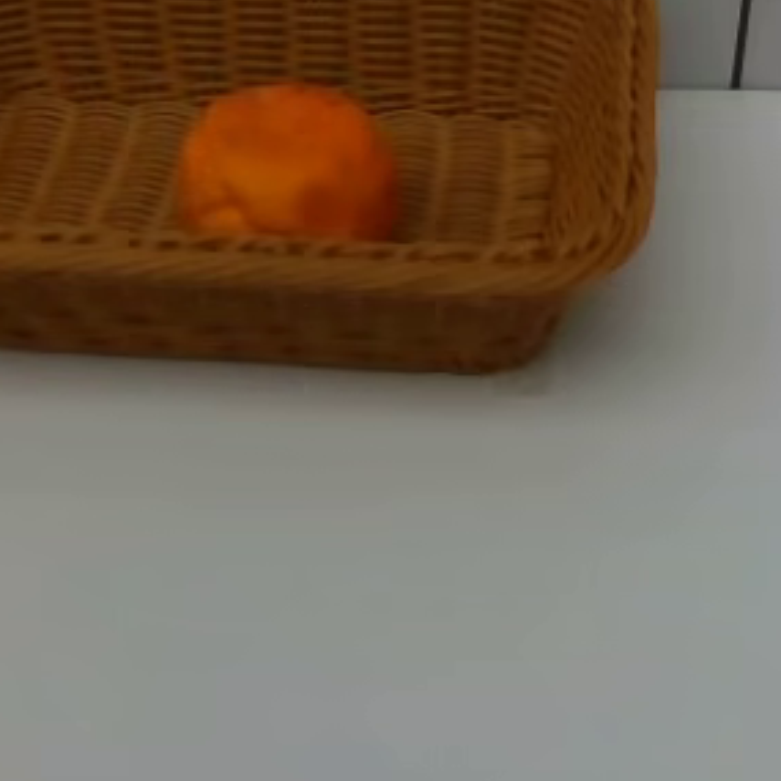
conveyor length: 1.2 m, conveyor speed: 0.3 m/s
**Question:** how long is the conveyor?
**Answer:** 1.2 m

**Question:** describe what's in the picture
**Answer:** A brown wicker basket with a roundish orange object inside sits on a plain whitish surface.

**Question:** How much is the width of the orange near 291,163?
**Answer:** 7.2 centimeters

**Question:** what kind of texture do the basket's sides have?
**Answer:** A woven wicker texture.

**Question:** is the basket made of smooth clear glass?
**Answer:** No, it's brown and woven.

